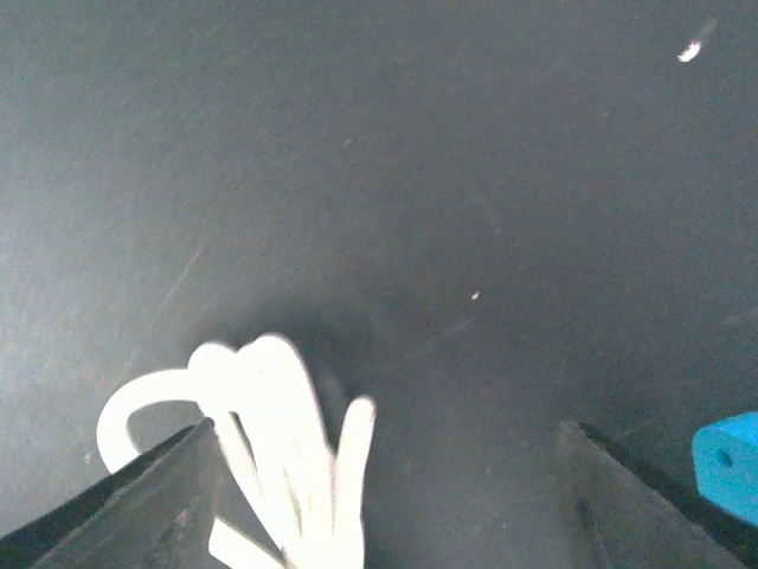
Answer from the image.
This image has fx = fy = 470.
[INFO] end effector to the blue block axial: 4 centimetres
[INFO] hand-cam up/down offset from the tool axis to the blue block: 4 centimetres down
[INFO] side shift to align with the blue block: 11 centimetres to the right
